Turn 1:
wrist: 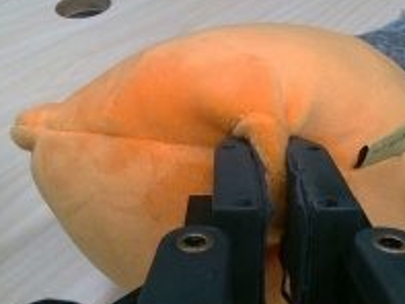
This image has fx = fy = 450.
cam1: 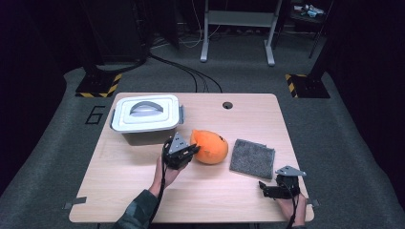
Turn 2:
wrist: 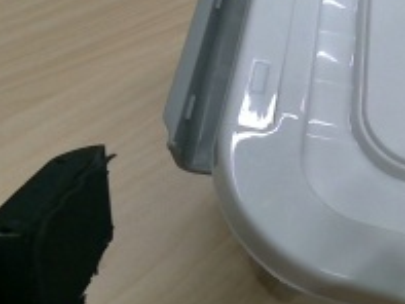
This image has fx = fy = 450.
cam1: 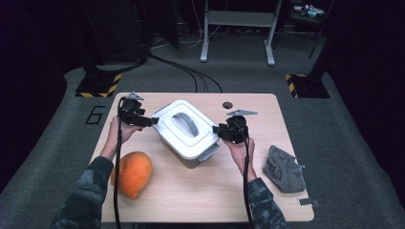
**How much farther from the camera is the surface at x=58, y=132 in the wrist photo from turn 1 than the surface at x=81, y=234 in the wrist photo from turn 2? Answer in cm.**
6.9

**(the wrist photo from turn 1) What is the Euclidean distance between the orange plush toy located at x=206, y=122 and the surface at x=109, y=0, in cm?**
34.3

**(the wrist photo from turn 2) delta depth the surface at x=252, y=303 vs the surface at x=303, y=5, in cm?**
7.9

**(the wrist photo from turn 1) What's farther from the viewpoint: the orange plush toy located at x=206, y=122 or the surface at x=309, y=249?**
orange plush toy located at x=206, y=122

